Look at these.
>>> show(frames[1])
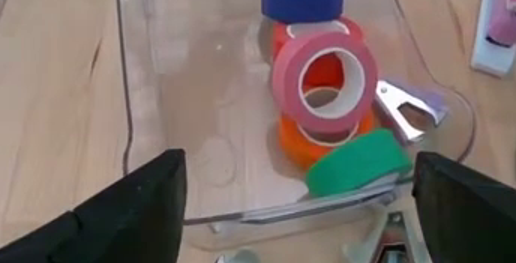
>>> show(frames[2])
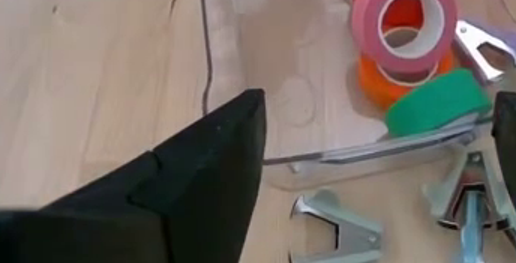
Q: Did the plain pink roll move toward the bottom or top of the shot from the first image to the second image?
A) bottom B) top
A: B
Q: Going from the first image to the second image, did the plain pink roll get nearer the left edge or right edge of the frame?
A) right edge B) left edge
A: A
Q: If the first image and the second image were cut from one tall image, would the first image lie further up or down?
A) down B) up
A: B
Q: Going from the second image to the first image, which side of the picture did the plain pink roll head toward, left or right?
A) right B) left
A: B
